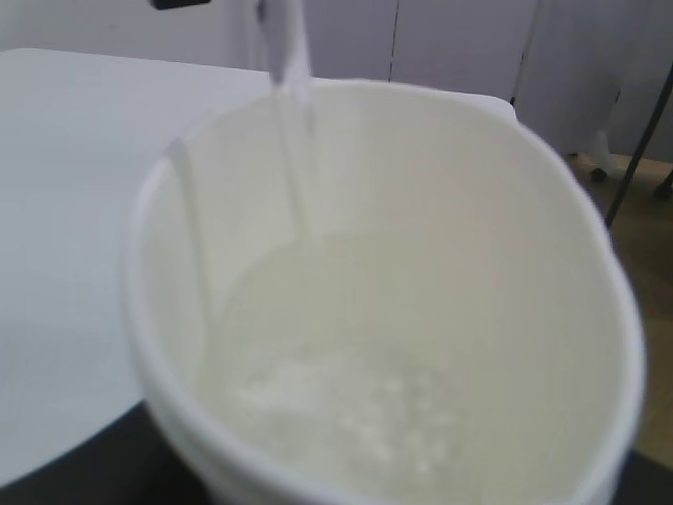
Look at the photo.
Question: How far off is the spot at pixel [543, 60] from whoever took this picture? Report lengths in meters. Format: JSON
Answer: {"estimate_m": 1.67}

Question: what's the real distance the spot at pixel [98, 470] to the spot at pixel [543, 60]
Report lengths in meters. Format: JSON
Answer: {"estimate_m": 1.84}

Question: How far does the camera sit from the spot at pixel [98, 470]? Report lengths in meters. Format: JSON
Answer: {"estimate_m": 0.07}

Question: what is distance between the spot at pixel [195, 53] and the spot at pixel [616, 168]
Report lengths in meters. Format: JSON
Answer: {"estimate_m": 1.60}

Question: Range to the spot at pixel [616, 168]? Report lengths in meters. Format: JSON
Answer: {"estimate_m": 1.94}

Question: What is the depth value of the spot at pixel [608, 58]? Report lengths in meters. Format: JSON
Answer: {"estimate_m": 1.70}

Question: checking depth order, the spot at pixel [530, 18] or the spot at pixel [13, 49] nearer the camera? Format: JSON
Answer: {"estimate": "spot at pixel [13, 49]"}

